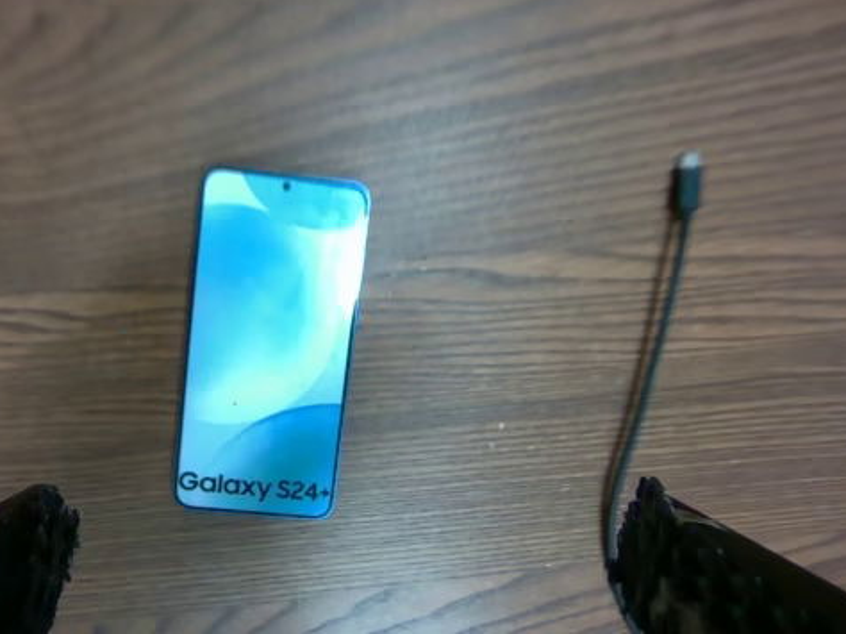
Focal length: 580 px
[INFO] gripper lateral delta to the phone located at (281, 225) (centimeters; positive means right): -3
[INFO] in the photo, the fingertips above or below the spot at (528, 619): above
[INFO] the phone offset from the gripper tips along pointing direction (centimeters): 18
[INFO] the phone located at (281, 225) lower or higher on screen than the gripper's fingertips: higher
